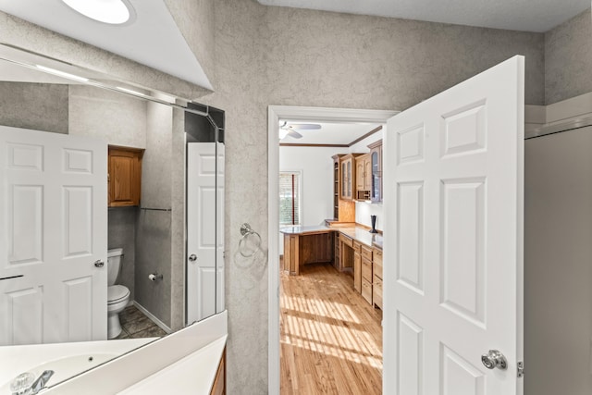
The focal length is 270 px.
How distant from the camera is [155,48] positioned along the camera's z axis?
1.05m

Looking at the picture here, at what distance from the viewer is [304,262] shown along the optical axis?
5695 mm

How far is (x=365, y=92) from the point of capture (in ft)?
5.50

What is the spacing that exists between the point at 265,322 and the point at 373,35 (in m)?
1.86

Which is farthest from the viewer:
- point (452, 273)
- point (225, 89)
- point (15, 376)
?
point (225, 89)

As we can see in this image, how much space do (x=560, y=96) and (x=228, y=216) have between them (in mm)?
2171

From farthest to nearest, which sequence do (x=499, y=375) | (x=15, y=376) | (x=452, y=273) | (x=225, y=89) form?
(x=225, y=89) > (x=452, y=273) > (x=499, y=375) > (x=15, y=376)

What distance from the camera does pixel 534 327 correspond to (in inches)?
53.6

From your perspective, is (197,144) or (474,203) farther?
(197,144)

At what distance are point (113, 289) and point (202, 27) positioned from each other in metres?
1.15

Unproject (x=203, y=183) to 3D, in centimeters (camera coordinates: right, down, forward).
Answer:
(-47, -7, 138)

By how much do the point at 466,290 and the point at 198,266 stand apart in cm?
123

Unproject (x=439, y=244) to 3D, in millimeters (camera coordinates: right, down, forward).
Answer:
(675, 221, 1277)

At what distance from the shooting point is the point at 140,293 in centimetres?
110

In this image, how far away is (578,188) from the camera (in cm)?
117

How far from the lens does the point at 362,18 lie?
1.66m

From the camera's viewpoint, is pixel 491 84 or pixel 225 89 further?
pixel 225 89

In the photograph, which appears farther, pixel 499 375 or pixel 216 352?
pixel 216 352

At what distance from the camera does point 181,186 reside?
1.27 metres

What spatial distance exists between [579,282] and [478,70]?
1.32 meters

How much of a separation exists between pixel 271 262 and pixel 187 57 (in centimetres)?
113

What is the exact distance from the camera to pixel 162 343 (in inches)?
46.8

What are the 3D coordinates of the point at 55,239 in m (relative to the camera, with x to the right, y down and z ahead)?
(-0.77, 0.13, 0.87)
